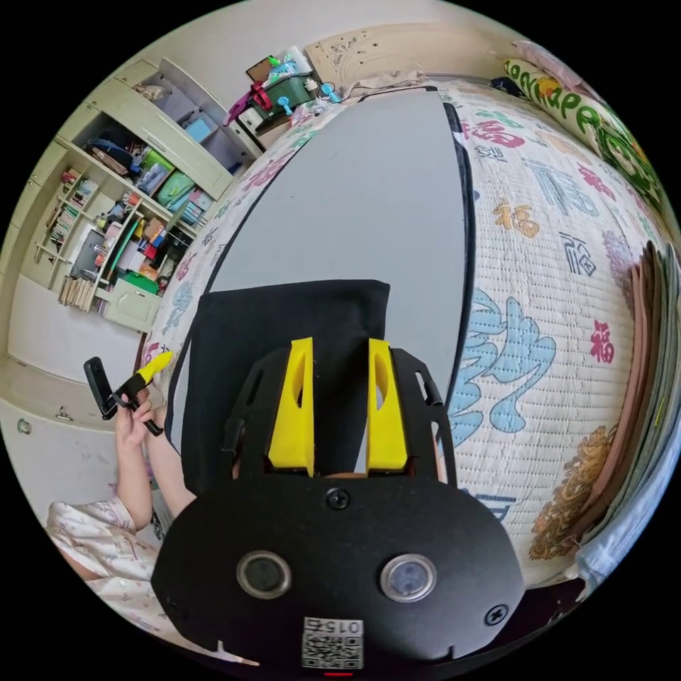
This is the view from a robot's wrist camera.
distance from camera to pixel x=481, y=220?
0.168 m or so.
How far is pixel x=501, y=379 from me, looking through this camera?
Roughly 0.136 m from the viewpoint.
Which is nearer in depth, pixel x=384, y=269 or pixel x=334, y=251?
Pixel x=384, y=269 sits closer.
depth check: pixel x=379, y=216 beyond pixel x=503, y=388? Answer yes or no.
yes
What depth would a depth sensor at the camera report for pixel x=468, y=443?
Roughly 0.135 m.
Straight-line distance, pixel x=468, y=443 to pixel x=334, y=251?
It's about 0.253 m.
